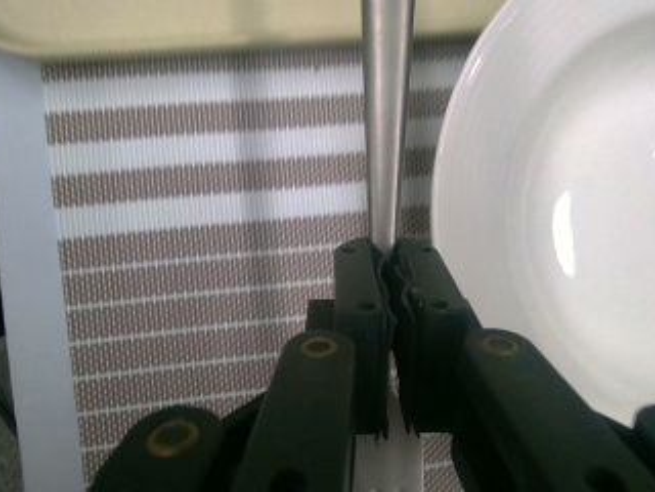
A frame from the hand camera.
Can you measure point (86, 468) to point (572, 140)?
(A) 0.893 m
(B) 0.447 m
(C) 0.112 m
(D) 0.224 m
(D) 0.224 m
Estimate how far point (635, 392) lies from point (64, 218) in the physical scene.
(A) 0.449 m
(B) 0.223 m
(B) 0.223 m
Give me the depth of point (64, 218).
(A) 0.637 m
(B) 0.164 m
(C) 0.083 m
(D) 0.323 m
(B) 0.164 m
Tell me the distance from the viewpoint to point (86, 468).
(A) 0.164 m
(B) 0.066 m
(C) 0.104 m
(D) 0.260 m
(A) 0.164 m
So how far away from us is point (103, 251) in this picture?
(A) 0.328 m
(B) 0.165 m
(B) 0.165 m
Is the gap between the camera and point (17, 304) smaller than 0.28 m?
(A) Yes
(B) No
(A) Yes
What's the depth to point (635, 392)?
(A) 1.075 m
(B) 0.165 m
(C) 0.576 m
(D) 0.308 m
(B) 0.165 m
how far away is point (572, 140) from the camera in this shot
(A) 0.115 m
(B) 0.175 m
(B) 0.175 m
